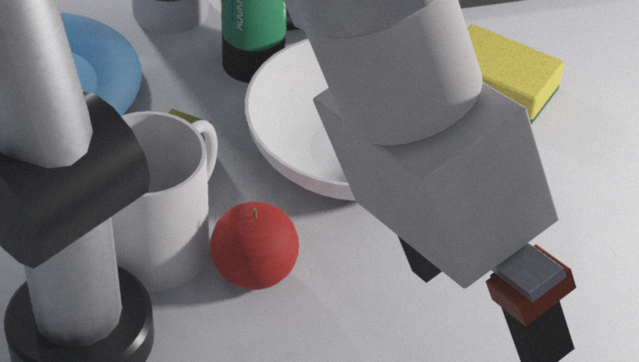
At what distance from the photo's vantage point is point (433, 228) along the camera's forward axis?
0.496 m

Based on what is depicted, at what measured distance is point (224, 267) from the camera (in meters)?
0.999

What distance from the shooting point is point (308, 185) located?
3.462ft

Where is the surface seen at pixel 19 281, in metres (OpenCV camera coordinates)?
(-0.241, 0.081, 1.028)

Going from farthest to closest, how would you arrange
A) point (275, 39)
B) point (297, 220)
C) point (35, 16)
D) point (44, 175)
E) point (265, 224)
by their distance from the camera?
1. point (275, 39)
2. point (297, 220)
3. point (265, 224)
4. point (44, 175)
5. point (35, 16)

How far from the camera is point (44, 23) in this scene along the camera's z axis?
0.769 m

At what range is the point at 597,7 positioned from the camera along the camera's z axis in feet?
4.277

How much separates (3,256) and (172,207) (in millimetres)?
175

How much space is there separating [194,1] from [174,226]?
0.328m

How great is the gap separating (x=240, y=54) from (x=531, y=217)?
2.296ft

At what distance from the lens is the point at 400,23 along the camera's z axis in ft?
1.488

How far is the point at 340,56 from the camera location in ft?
1.530

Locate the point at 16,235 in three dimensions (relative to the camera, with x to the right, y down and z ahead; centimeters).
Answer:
(-19.8, 3.6, 83.7)

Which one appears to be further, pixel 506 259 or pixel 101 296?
pixel 101 296

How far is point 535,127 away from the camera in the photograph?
1.177 metres

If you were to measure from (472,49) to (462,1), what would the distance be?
810 mm

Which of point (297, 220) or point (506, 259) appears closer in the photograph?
point (506, 259)

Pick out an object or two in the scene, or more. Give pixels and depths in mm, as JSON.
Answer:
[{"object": "mug", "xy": [174, 216], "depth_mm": 971}]
